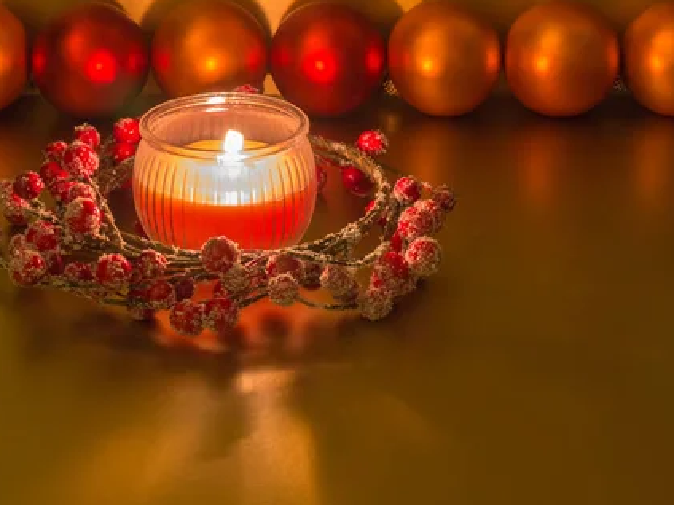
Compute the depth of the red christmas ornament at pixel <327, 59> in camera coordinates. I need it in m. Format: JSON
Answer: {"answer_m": 1.101}
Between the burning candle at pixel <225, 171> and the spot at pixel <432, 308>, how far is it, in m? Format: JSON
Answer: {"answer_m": 0.110}
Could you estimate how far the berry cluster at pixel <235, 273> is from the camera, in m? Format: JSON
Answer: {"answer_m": 0.866}
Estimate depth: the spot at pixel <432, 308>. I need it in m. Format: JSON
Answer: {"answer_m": 0.903}
